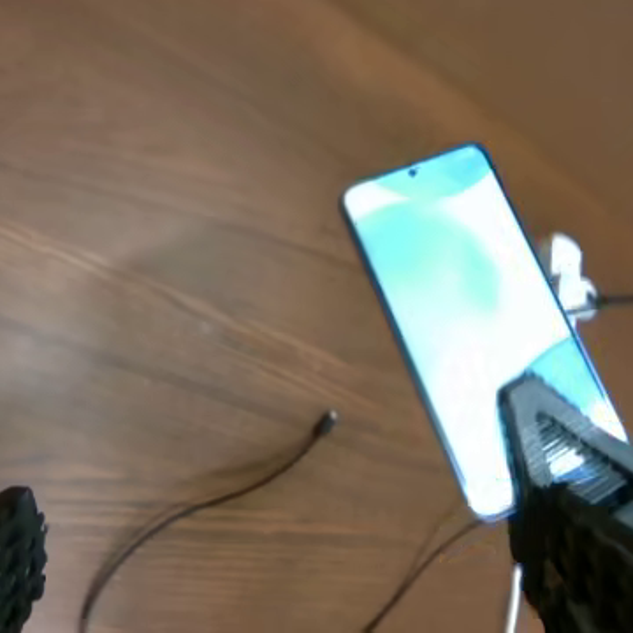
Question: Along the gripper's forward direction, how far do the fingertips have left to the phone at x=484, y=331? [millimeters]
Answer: 155

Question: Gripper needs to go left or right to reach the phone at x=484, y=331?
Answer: right

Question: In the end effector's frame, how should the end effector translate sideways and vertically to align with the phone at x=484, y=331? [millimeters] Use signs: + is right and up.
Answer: 95, -45

